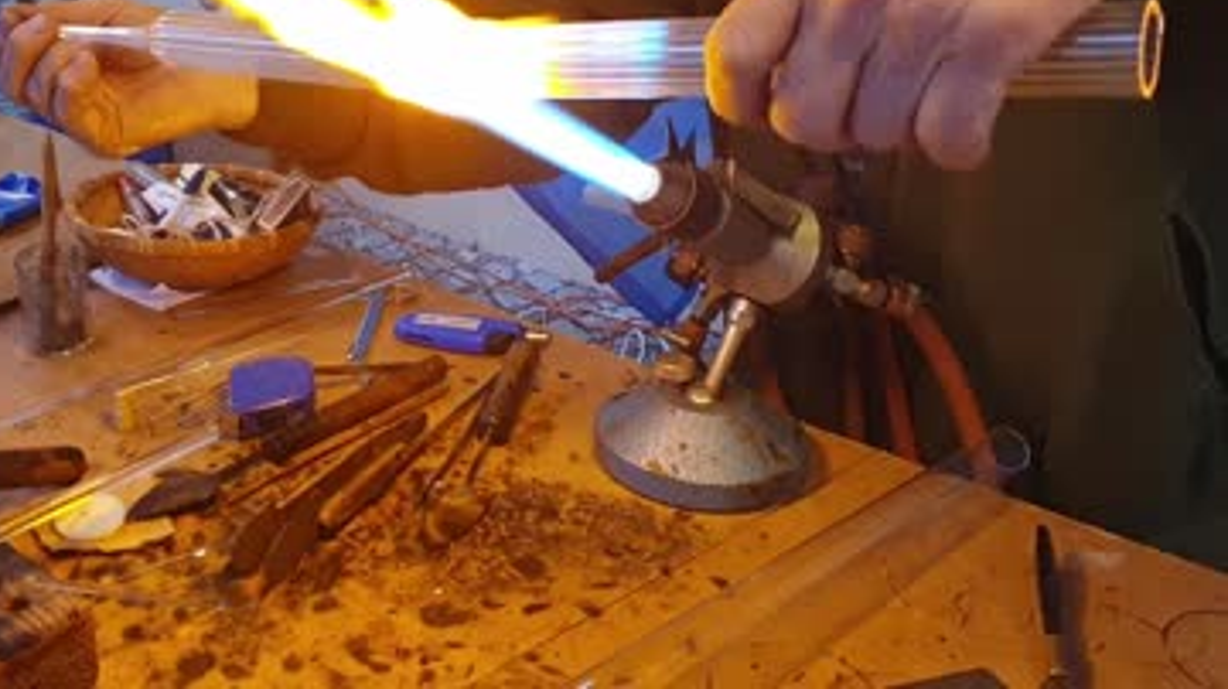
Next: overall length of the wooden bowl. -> close to 0.5 feet
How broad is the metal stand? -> Around 0.4 feet, I'd say.
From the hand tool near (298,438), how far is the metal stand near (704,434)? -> Best guess: 0.8 feet.
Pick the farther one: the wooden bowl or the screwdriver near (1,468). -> The wooden bowl is deeper.
